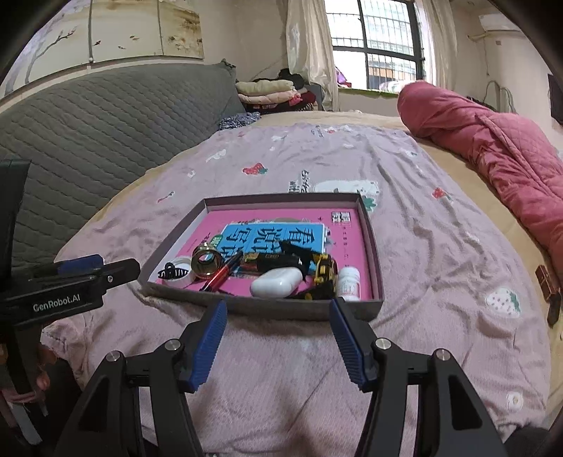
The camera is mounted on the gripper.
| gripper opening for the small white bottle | 2.4 centimeters |
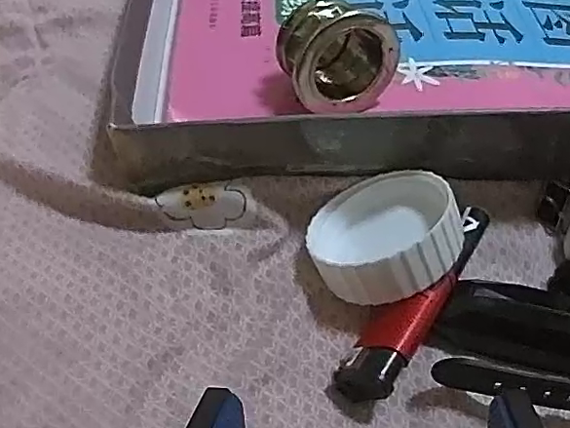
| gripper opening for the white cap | 4.9 centimeters |
